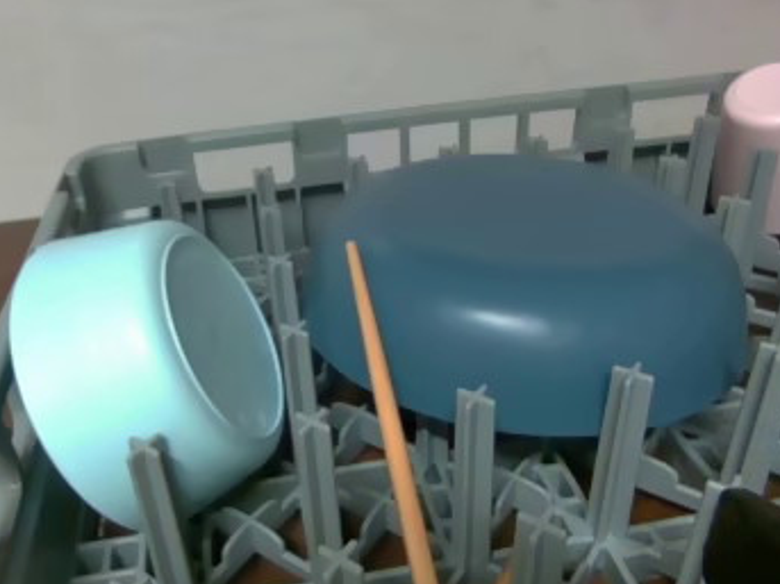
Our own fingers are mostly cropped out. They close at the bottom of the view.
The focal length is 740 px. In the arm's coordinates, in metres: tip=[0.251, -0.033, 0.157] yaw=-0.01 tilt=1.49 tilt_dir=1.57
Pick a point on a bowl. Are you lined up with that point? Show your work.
Bowl: at (144, 357)
Where the gripper would land, going straight down: below the picture
Error right in the picture ≈ -0.066 m
Error up in the picture ≈ 0.125 m
Picture right, in the arm's axes = (cos(yaw), sin(yaw)) = (cos(-0.01), sin(-0.01)) = (1.000, -0.010)
Picture up, in the arm's axes = (-sin(yaw), cos(yaw)) = (0.010, 1.000)
Move = error right × picture right + error up × picture up = -0.066 × (1.000, -0.010) + 0.125 × (0.010, 1.000) = (-0.065, 0.126) m
New position = tip + move = (0.251, -0.033) + (-0.065, 0.126) = (0.186, 0.093) m
Length of the move = √((-0.065)² + 0.126²) = 0.142 m
Lined up (within 0.02 m)? 0.142 ≥ 0.02, so no
